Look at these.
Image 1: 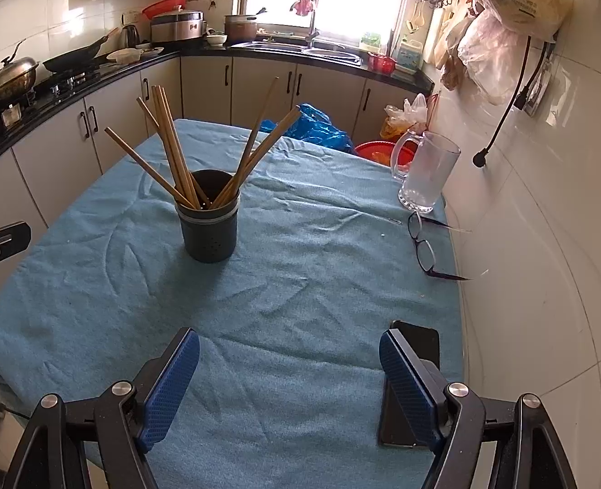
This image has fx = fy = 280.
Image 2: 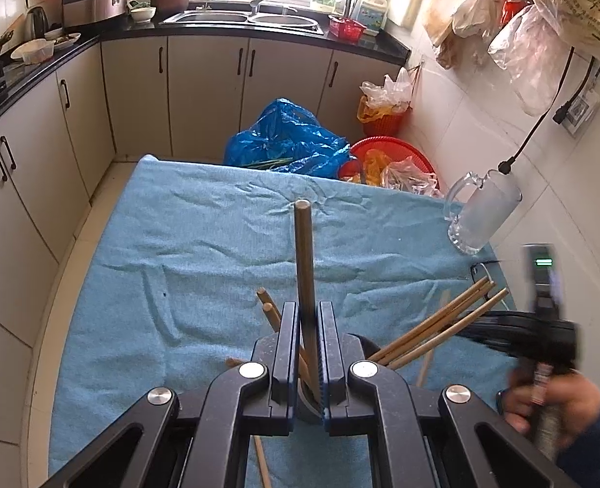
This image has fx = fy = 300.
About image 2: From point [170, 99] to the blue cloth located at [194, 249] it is 1.178 meters.
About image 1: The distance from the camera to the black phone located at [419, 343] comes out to 0.325 meters.
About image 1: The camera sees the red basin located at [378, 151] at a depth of 0.964 meters.
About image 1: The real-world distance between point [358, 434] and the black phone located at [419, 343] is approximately 0.144 meters.
